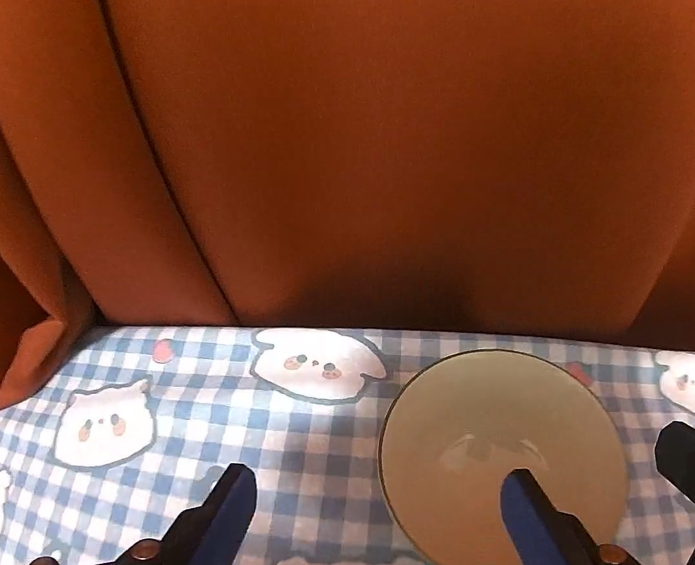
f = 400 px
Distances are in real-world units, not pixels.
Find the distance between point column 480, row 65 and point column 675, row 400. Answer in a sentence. Point column 480, row 65 and point column 675, row 400 are 302mm apart.
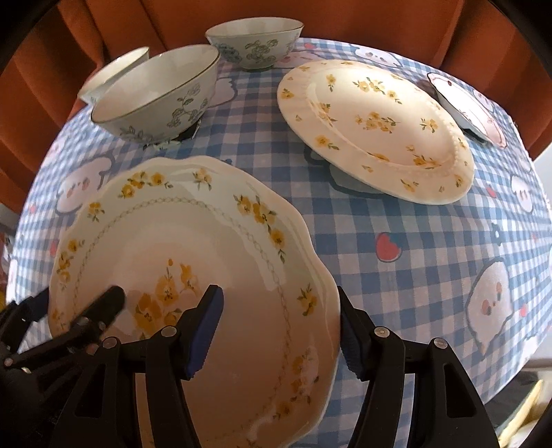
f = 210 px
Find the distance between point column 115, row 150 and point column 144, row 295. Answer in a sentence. Point column 115, row 150 and point column 144, row 295 are 180mm apart.
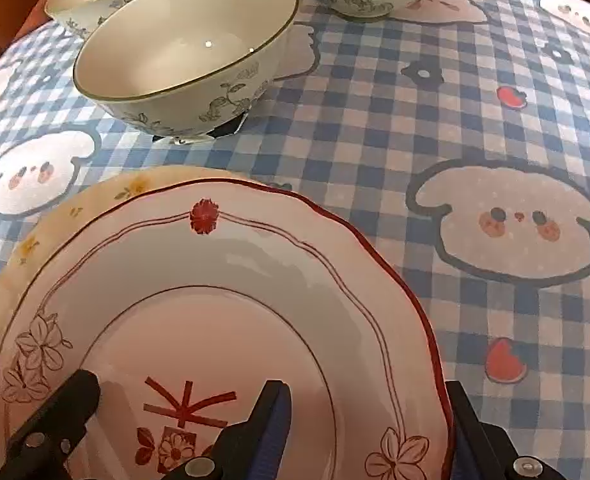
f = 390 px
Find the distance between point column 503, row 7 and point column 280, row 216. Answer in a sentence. Point column 503, row 7 and point column 280, row 216 are 339mm apart.
